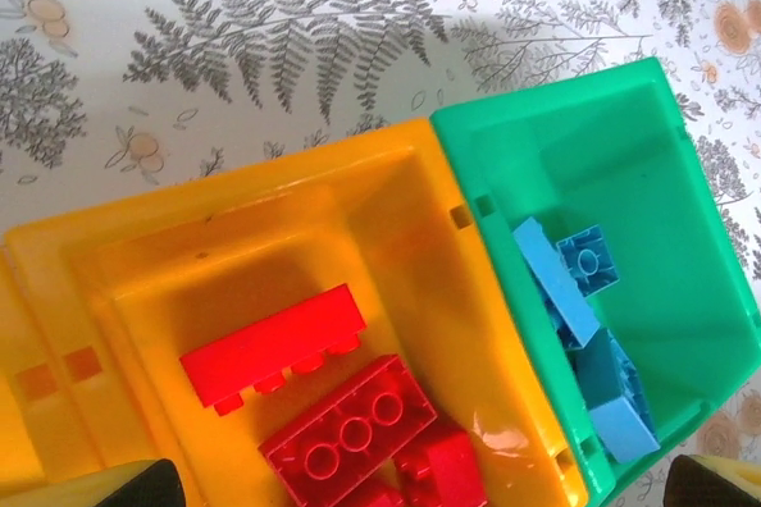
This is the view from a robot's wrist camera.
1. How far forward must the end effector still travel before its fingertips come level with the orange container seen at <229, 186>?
6.2 cm
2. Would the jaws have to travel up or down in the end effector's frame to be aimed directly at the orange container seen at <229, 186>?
up
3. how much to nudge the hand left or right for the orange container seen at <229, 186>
5.1 cm to the left
